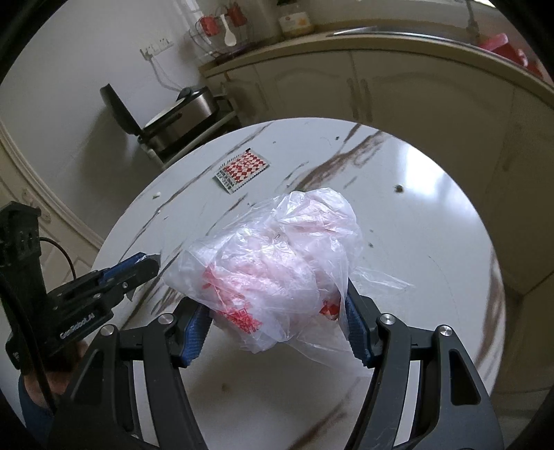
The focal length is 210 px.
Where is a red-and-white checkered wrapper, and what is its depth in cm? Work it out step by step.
Location: (249, 164)
Edge pixels: (221, 183), (259, 155)
Apparent span = √((259 - 221)² + (183 - 155)²) = 47 px
Physical span ≈ 6.1 cm
Distance = focal length × physical span / apparent span = 210 × 6.1 / 47 = 27.3 cm
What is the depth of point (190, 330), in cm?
7.2
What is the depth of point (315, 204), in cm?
10.5
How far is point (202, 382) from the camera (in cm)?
12.3
